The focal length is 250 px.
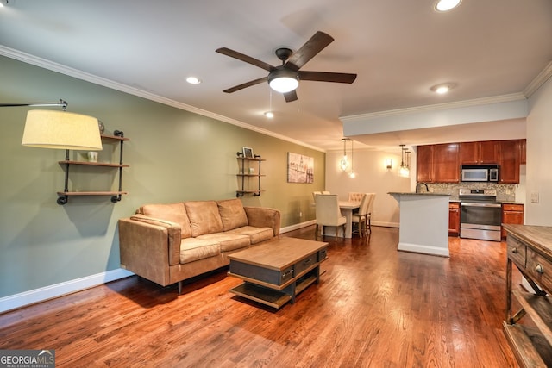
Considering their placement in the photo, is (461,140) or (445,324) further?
(461,140)

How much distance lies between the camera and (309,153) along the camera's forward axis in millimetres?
7320

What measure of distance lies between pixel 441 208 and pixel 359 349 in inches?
132

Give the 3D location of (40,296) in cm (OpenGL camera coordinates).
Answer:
(-236, -112, -249)

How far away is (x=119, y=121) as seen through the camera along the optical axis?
121 inches

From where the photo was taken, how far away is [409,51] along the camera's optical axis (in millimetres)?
2221

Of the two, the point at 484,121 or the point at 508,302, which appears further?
the point at 484,121

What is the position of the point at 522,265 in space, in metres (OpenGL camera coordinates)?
(1.71, -0.56, -1.72)

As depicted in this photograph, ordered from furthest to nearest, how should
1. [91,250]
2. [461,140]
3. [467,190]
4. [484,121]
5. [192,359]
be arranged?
[467,190] > [461,140] > [484,121] > [91,250] > [192,359]

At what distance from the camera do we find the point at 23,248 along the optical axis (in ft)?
7.88

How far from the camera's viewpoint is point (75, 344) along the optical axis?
6.07ft

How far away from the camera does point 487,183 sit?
567 cm

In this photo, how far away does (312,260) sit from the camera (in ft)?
9.48

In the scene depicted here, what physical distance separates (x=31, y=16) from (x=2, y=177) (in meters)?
1.44

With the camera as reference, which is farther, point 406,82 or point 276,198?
point 276,198

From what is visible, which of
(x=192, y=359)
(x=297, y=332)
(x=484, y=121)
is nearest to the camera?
(x=192, y=359)

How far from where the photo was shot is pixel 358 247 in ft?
15.5

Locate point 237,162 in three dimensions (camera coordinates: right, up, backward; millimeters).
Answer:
(-745, 419, -4812)

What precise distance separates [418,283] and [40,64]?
188 inches

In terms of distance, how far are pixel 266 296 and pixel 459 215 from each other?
5.41 metres

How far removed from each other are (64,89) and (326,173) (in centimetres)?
691

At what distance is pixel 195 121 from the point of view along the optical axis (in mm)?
4008

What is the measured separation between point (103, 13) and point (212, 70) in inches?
40.0
